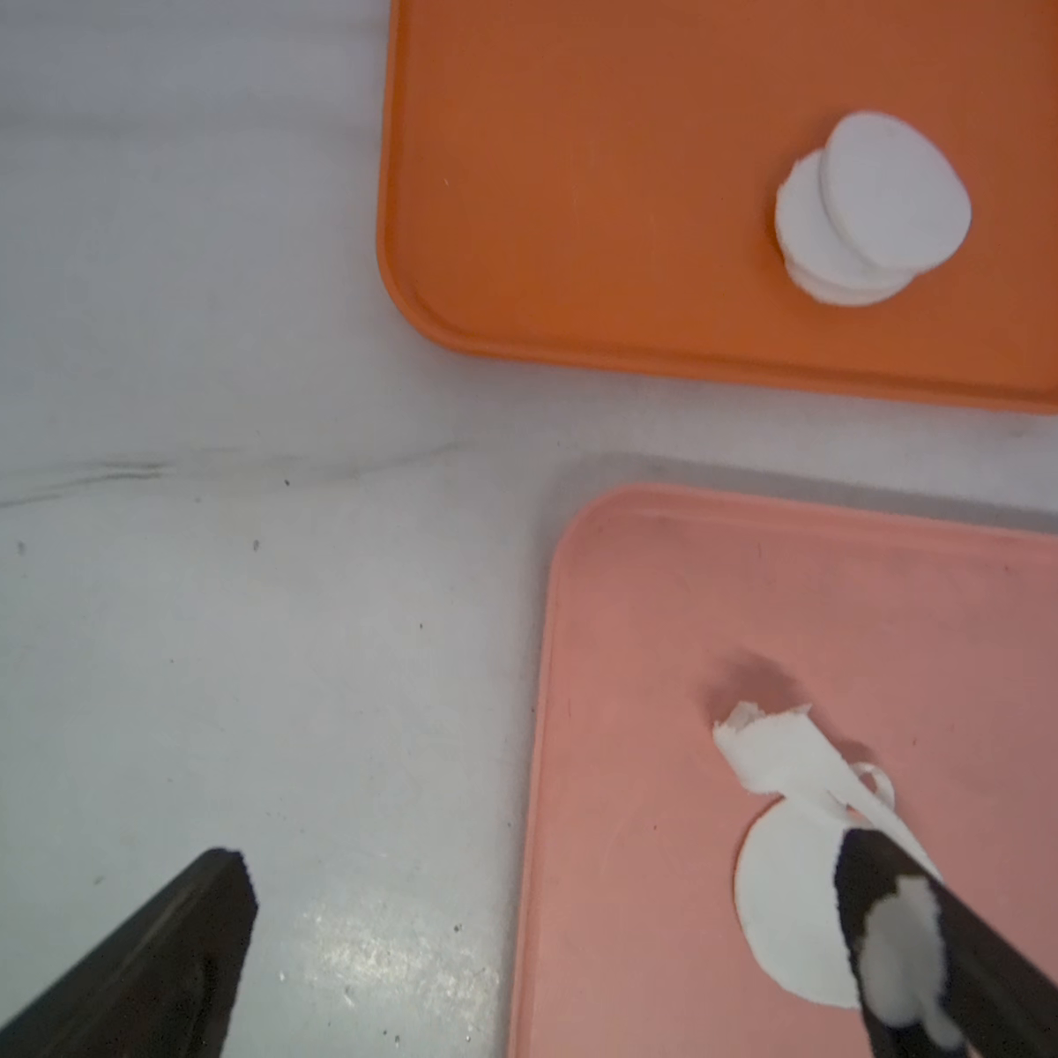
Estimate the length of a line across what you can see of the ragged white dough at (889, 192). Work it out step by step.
Real span: about 6.2 cm
Opposite edges: (829, 139), (955, 250)
Apparent span = sqrt((955 - 829)^2 + (250 - 139)^2) = 168 px
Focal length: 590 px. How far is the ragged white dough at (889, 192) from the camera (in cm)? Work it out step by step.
Depth = focal length * real span / apparent span = 590 * 6.2 / 168 = 21.8 cm
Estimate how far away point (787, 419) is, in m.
0.23
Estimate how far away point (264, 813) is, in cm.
19.7
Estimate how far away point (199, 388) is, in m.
0.21
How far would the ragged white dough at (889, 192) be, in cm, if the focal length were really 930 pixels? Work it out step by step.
Depth = focal length * real span / apparent span = 930 * 6.2 / 168 = 34.3 cm
